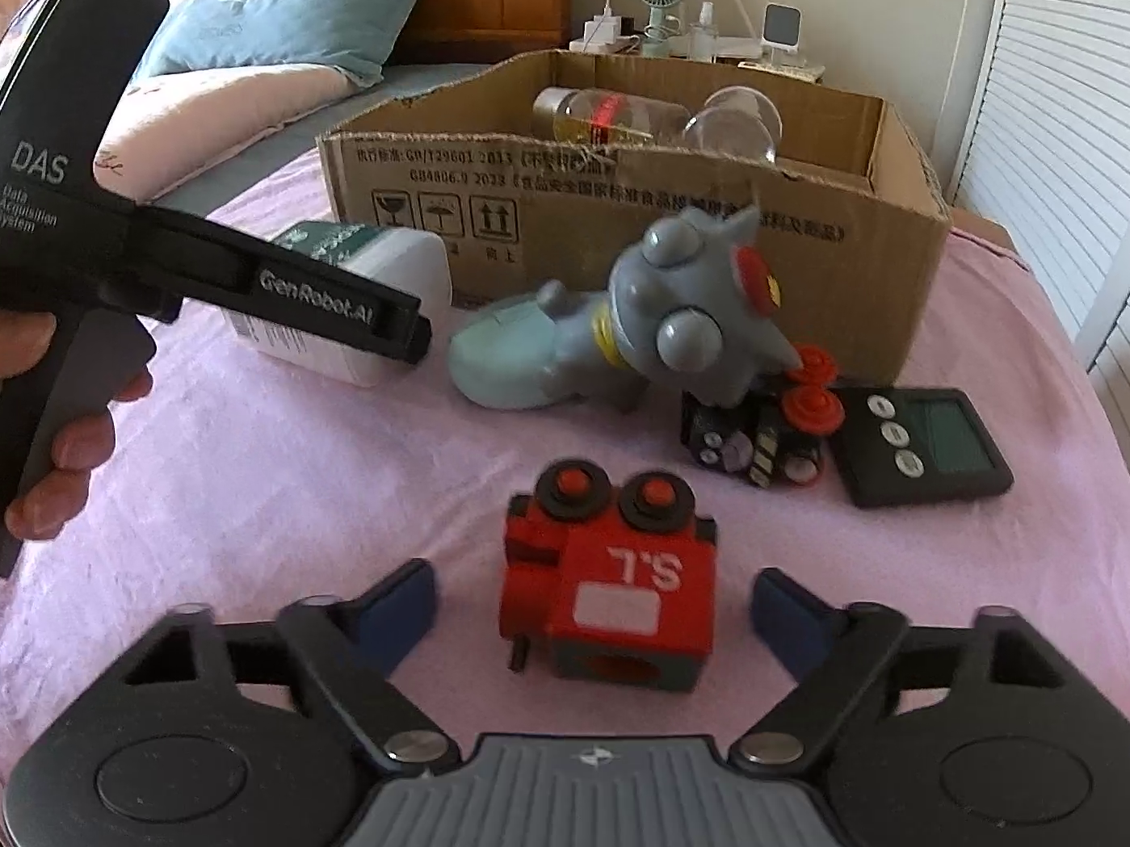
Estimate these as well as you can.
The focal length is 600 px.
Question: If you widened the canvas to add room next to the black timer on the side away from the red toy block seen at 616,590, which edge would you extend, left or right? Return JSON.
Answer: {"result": "right"}

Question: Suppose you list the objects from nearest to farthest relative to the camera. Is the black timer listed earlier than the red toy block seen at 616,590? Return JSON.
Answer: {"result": "no"}

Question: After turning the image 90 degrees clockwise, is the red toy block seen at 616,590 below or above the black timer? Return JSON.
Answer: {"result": "above"}

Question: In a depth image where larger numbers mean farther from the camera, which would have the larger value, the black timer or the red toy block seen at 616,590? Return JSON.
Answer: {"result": "the black timer"}

